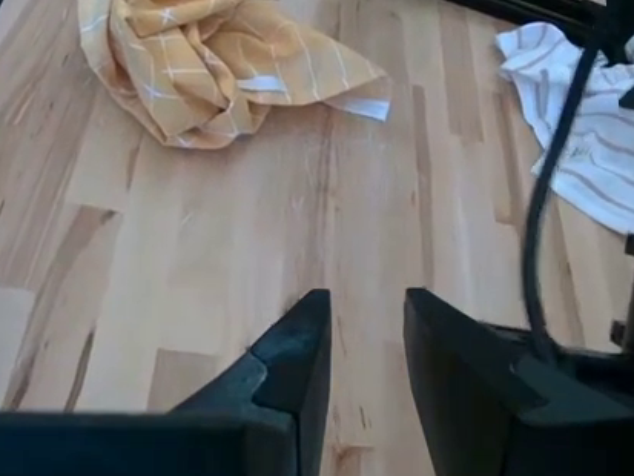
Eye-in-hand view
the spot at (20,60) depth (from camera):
418 mm
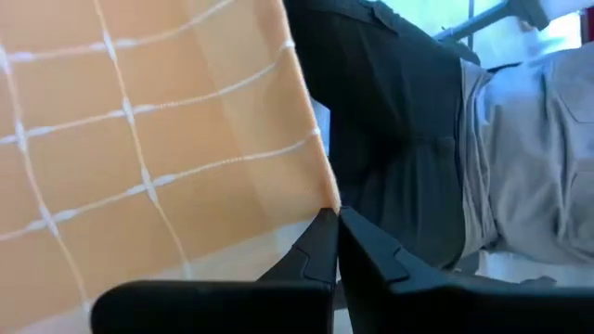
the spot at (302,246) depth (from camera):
73 mm
